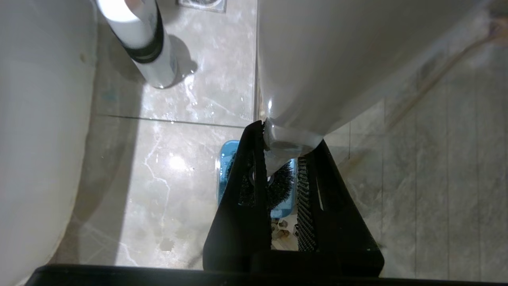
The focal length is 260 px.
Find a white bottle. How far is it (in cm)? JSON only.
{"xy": [133, 15], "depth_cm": 27.3}
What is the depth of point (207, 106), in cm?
51.9
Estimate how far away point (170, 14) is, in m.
0.527
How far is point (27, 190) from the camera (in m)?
0.348
